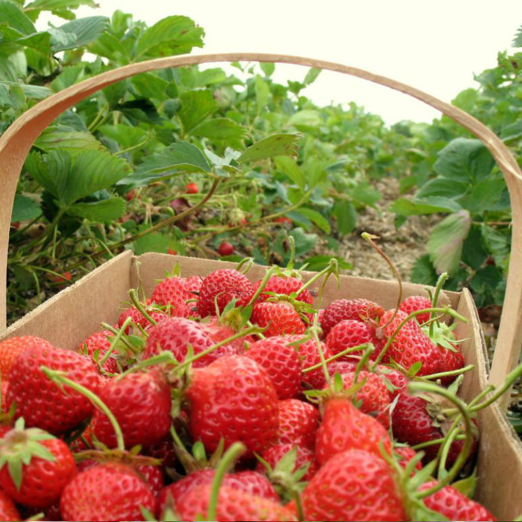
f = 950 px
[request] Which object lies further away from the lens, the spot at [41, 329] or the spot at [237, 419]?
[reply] spot at [41, 329]
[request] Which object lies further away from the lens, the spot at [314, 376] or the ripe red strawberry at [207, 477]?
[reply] spot at [314, 376]
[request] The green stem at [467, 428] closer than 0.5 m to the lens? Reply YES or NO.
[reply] YES
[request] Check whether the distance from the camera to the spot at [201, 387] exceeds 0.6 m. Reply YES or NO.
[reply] NO
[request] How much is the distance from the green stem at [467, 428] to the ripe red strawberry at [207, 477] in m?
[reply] 0.096
